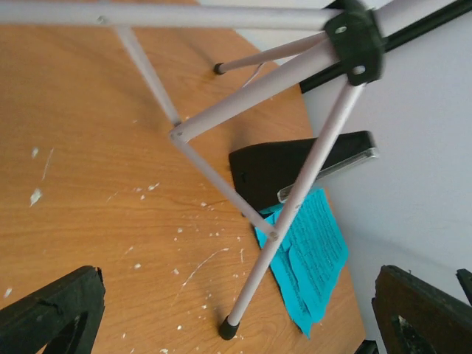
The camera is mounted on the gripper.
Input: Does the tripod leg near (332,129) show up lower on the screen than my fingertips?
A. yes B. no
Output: B. no
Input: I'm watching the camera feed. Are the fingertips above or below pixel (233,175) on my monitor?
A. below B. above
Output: A. below
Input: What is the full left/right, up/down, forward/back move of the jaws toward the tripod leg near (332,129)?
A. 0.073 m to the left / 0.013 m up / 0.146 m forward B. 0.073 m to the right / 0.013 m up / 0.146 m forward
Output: B. 0.073 m to the right / 0.013 m up / 0.146 m forward
